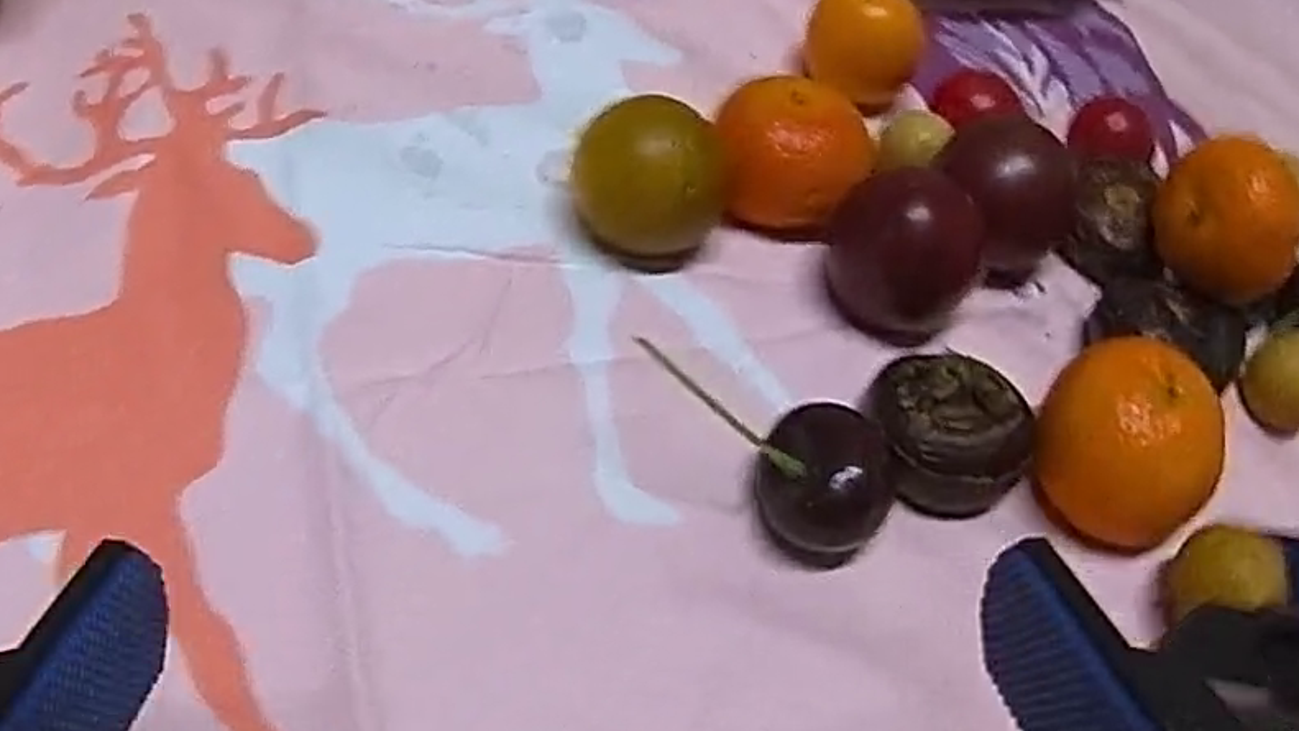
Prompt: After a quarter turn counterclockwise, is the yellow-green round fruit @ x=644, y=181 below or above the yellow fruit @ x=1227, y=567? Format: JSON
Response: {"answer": "below"}

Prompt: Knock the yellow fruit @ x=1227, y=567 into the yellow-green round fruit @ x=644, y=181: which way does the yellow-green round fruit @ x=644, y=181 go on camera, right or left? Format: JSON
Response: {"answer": "left"}

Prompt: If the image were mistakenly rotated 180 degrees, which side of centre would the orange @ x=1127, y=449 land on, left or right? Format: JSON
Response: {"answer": "left"}

